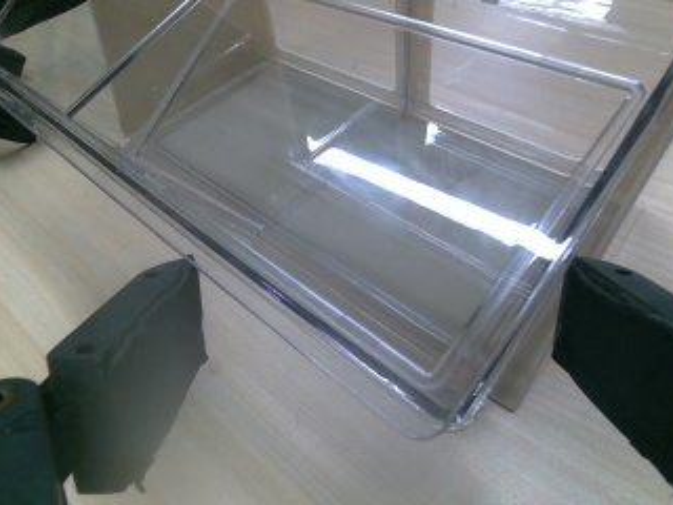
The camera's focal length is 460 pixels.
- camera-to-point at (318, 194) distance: 24.1 cm
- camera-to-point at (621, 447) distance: 15.4 cm
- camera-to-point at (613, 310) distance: 7.8 cm
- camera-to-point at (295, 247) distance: 22.5 cm
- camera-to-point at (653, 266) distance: 19.7 cm
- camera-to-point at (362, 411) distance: 17.1 cm
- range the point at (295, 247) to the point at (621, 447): 15.4 cm
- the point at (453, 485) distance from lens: 15.2 cm
